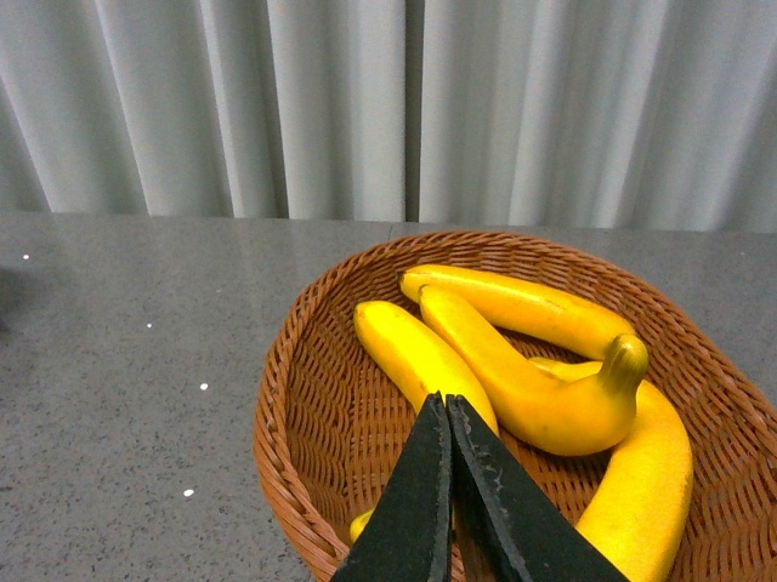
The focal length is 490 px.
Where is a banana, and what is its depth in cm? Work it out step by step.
Location: (543, 312)
Edge pixels: (509, 329), (525, 280)
Size in the image = √((525 − 509)² + (329 − 280)²) = 52 px
Actual size ≈ 4.1 cm
Depth = focal length × actual size ÷ size in the image = 490 × 4.1 ÷ 52 = 38.6 cm
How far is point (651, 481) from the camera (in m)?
0.217
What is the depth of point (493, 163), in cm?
62.8
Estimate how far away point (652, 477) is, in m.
0.219
